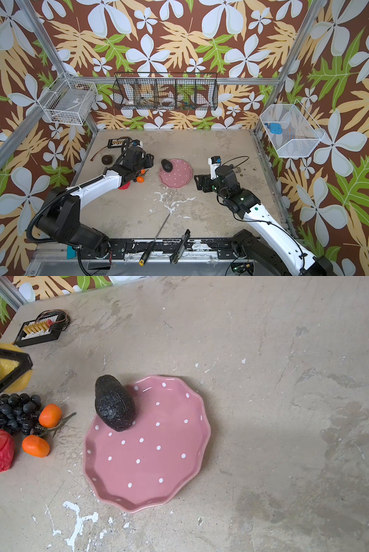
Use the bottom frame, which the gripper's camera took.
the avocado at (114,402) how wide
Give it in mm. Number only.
54
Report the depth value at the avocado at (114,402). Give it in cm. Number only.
32.5
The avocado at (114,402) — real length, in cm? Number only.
8.0
